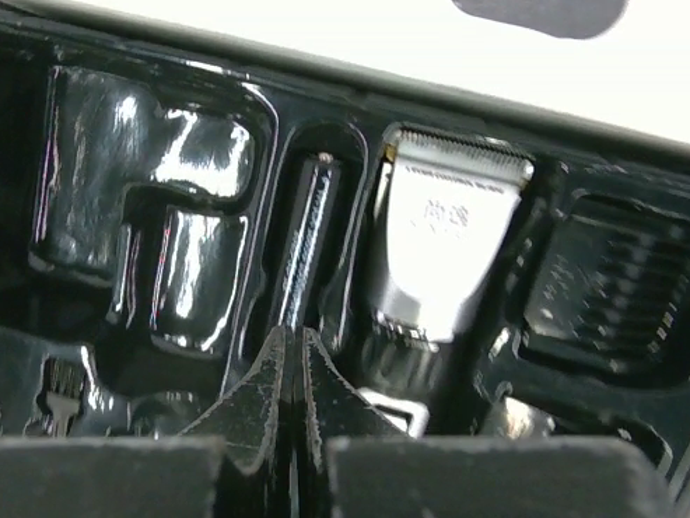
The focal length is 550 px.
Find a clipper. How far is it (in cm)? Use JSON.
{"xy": [449, 192], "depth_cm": 16.7}
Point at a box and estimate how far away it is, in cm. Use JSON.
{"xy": [378, 11], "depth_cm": 13.8}
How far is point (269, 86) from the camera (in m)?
0.151
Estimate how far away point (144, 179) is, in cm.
20.8
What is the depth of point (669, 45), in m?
0.131
